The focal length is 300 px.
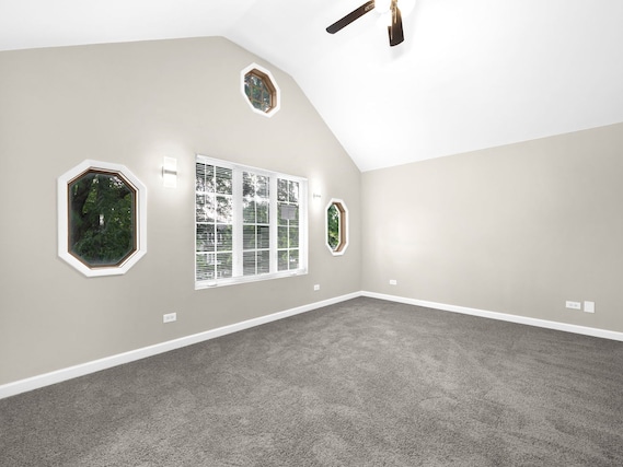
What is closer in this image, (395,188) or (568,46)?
(568,46)

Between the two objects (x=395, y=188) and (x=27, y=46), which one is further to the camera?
(x=395, y=188)

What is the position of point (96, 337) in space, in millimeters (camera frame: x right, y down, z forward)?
(-1995, 965, 2690)

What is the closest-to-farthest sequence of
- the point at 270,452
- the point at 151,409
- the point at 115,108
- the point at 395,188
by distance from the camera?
1. the point at 270,452
2. the point at 151,409
3. the point at 115,108
4. the point at 395,188

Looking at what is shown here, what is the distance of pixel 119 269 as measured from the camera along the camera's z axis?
2837 millimetres

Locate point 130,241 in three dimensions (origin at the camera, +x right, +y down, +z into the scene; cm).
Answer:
(-186, 8, 299)

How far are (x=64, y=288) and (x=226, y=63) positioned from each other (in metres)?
3.12

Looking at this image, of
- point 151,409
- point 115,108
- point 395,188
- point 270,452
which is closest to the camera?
point 270,452

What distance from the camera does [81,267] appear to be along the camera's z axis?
2588 mm

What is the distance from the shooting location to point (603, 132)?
12.6 ft

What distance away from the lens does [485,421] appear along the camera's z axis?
2.08 meters

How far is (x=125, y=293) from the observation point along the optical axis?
2.88m

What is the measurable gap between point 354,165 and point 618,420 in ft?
15.8

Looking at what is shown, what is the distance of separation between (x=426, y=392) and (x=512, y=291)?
285 cm

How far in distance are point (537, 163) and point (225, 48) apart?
443 centimetres

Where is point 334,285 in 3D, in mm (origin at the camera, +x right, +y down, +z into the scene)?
(399, 945, 5434)

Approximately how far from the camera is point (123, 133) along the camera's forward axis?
2884mm

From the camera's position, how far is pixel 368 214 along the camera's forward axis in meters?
6.03

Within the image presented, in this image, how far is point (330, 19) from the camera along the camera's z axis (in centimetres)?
343

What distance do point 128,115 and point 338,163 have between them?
11.6 ft

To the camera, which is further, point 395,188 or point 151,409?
point 395,188

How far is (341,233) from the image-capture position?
582 centimetres

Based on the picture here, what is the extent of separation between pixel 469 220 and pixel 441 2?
3.00m
